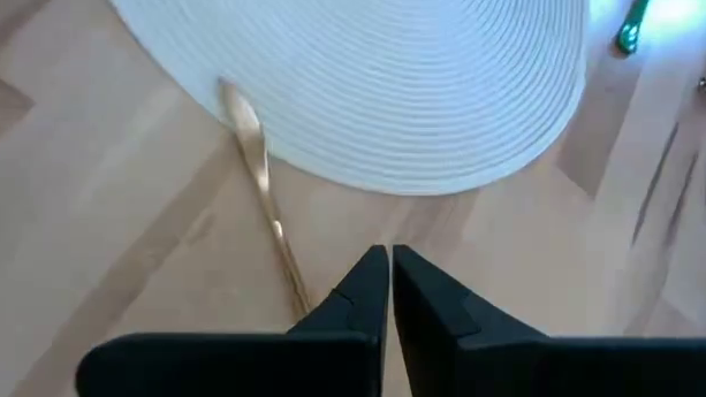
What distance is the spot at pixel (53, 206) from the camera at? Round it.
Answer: The camera is 16cm from the spot at pixel (53, 206).
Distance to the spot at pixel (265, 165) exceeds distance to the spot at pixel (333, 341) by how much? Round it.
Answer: I'd say 16cm.
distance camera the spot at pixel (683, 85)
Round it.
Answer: Roughly 33cm from the viewpoint.
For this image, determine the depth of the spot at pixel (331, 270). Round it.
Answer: That's 20cm.
